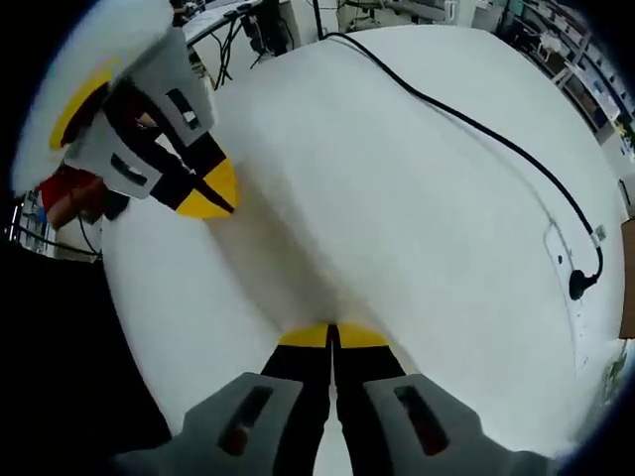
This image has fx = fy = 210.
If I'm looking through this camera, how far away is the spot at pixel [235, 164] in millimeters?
195 mm
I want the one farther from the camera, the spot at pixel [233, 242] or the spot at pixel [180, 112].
The spot at pixel [233, 242]
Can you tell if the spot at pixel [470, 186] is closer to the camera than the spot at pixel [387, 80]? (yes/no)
Yes
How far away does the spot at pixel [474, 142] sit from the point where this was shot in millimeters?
170 mm
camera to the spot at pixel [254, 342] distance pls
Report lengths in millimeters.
147 mm
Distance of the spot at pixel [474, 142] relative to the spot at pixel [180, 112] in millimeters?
256 mm
